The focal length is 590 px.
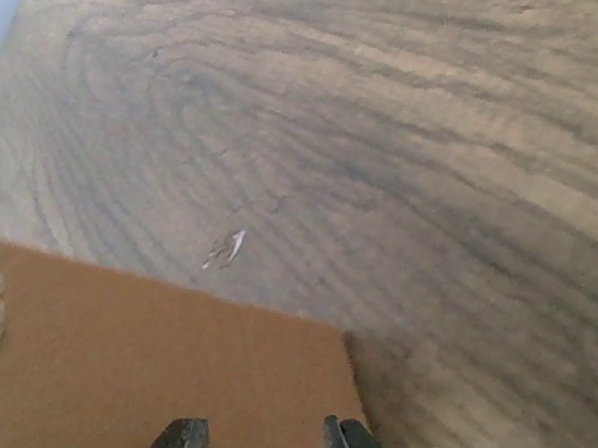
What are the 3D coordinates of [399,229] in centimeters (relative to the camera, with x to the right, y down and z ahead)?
(2.6, 0.2, 15.6)

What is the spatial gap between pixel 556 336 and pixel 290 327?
2.35 inches

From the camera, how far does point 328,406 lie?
0.439 ft

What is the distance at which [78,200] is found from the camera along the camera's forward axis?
0.316 metres

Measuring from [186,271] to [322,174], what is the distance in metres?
0.071

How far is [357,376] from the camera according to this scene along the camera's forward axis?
5.95 inches

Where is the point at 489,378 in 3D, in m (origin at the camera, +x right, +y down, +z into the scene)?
(0.040, 0.033, 0.127)

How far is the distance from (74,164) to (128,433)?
27.1 cm

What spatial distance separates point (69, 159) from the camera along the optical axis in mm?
343

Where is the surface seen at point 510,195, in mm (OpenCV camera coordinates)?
(48, -6, 136)

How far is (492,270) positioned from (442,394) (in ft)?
0.099

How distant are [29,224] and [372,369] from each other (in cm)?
29.2

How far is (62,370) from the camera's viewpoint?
97 millimetres

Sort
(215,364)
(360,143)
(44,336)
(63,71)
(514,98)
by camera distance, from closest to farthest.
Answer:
(44,336) < (215,364) < (514,98) < (360,143) < (63,71)

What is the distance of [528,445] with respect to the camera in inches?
4.61

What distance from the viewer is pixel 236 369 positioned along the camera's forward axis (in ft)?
0.403

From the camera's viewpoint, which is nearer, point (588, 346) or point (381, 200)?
point (588, 346)

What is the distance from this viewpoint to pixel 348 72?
7.40 inches

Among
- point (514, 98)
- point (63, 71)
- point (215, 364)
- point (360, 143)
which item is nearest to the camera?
point (215, 364)

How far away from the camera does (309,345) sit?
0.481 ft

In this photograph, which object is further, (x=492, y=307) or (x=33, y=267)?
(x=492, y=307)

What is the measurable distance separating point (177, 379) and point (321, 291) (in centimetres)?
6.5

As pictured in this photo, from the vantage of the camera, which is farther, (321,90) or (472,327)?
(321,90)
